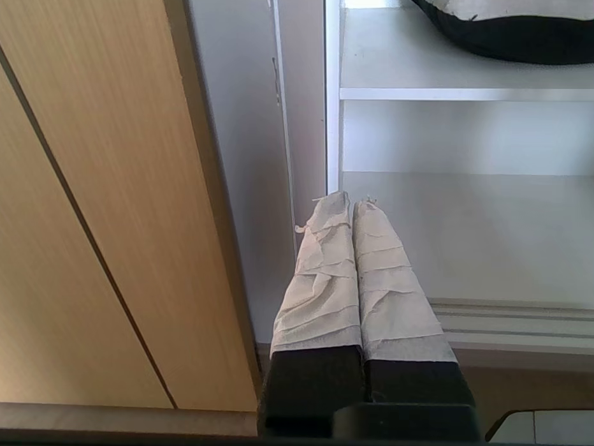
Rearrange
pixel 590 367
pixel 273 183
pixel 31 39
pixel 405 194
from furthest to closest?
1. pixel 405 194
2. pixel 590 367
3. pixel 273 183
4. pixel 31 39

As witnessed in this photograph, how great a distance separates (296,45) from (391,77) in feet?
0.714

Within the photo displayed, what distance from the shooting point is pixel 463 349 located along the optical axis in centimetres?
75.8

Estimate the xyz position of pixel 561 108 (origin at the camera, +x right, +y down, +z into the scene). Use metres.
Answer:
(0.619, -0.267, 0.942)

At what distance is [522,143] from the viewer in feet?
3.456

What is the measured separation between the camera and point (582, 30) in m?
0.560

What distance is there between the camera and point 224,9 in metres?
0.389

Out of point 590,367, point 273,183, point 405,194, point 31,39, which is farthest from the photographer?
point 405,194

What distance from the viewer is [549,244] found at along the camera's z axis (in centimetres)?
92.8

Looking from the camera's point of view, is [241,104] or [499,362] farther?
[499,362]

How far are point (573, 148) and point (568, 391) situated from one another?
2.042ft

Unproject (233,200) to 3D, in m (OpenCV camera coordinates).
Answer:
(-0.081, -0.029, 0.534)

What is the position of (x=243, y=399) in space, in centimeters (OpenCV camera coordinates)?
(-9.8, 32.7, 76.1)

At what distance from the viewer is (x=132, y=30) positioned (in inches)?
14.27

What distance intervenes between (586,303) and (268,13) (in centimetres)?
82.4

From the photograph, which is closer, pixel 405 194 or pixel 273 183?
pixel 273 183

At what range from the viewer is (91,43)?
1.216 ft

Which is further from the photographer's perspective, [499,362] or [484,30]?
[499,362]

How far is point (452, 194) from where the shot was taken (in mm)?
1087

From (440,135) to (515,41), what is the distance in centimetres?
49.0

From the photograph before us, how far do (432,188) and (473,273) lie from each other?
298 mm

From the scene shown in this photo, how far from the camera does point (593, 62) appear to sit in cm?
60.8

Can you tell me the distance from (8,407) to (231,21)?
0.930 meters
